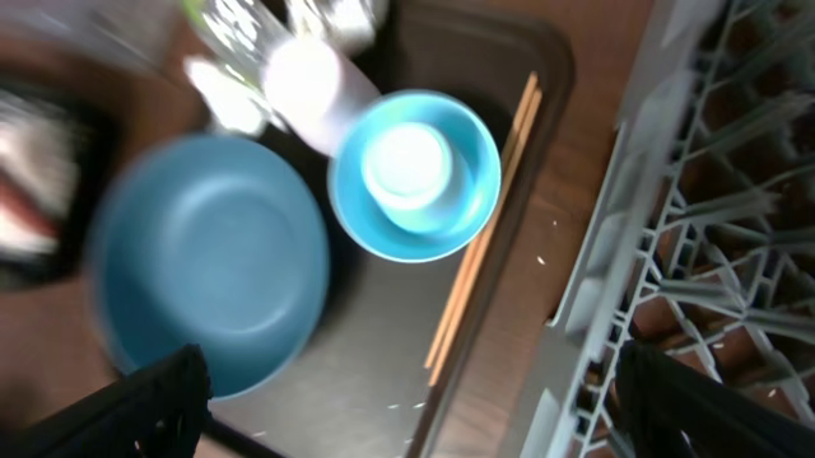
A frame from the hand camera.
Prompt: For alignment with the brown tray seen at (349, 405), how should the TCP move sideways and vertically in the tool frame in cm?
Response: Left 4 cm, down 19 cm.

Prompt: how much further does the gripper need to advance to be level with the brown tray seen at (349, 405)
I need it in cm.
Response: Approximately 17 cm.

